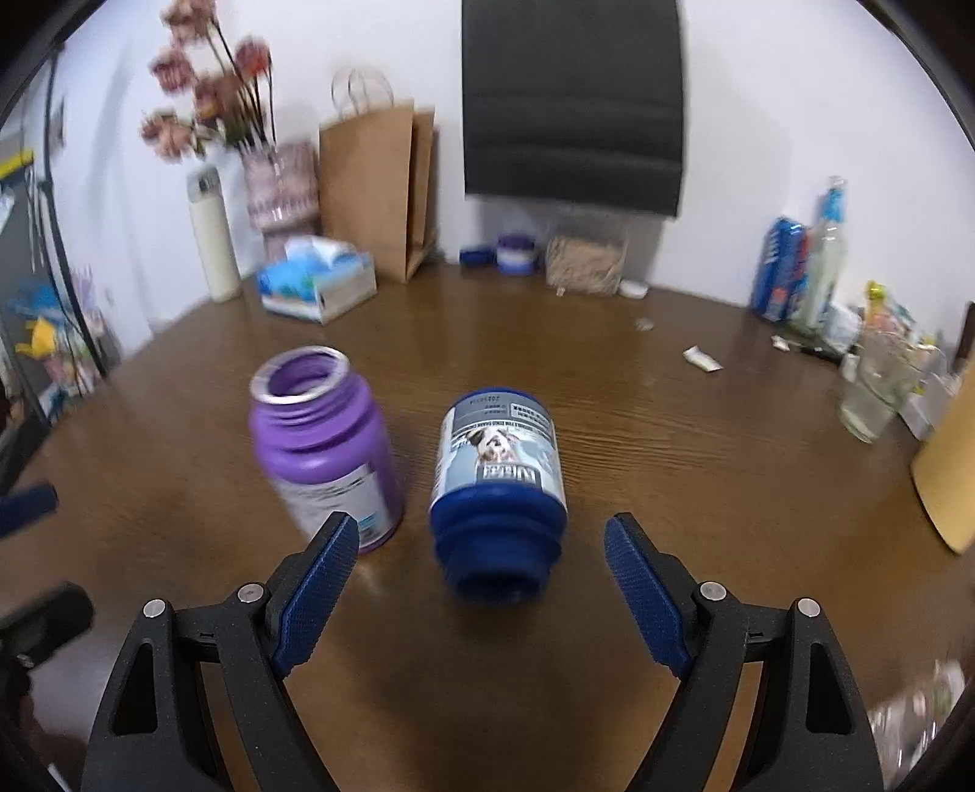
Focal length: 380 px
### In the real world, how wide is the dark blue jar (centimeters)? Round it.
approximately 6 cm

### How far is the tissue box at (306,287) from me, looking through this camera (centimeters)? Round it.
approximately 37 cm

